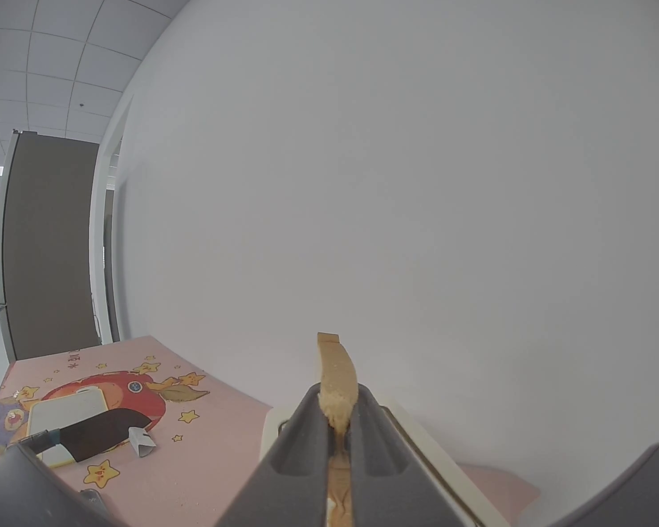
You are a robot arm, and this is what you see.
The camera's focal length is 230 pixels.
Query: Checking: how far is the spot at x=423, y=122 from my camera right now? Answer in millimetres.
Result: About 259 mm.
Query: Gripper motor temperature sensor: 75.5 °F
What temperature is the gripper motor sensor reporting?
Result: The gripper motor sensor is reporting 75.5 °F.
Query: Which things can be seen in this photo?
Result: A gripper holding a yellowish-tan item, a dark-bladed knife, pale flat objects, a patterned pink table covering, a white wall and a grey panel are in view.
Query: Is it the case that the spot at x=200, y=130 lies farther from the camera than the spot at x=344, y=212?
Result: yes
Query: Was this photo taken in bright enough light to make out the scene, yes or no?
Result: Yes
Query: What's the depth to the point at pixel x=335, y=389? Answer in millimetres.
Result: It's 76 mm away.
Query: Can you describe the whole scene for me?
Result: A grey gripper holds a yellowish-tan item above a cream-coloured object on a pink surface printed with cartoon pictures and stars. To the left, a knife with a dark blade lies across a pale rectangular object. A plain white wall fills much of the background, with a tall grey panel and a tiled ceiling at the left.
